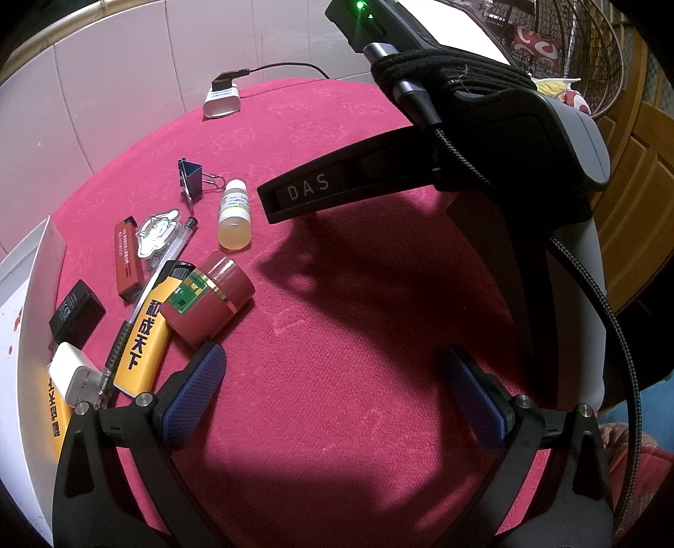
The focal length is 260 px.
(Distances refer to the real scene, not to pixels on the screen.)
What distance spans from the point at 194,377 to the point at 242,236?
0.086 meters

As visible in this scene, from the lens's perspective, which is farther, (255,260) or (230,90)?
(230,90)

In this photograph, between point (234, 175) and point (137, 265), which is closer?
point (137, 265)

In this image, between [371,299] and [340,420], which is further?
[371,299]

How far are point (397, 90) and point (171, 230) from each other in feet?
0.494

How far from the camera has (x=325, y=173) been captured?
0.289ft

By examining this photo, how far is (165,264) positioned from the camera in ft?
0.413

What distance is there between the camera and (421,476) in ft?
0.255

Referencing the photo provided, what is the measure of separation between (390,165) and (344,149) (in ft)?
0.058

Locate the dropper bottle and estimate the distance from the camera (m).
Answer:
[234,217], 0.137 m

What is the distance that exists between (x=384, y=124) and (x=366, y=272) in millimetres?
214

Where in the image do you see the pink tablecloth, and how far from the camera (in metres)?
(337, 295), 0.130 metres

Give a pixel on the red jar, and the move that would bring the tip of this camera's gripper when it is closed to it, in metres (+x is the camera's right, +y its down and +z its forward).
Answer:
(209, 297), offset (-0.051, -0.026, -0.032)

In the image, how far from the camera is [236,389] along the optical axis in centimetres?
10.0

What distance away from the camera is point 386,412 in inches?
3.77

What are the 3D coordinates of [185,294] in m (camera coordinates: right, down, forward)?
(-0.062, 0.008, 0.097)

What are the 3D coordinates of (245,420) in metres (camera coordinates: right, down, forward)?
(-0.037, 0.060, 0.092)

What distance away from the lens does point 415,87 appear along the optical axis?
2.29 inches

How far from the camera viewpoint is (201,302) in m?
0.097

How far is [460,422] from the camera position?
0.091 metres
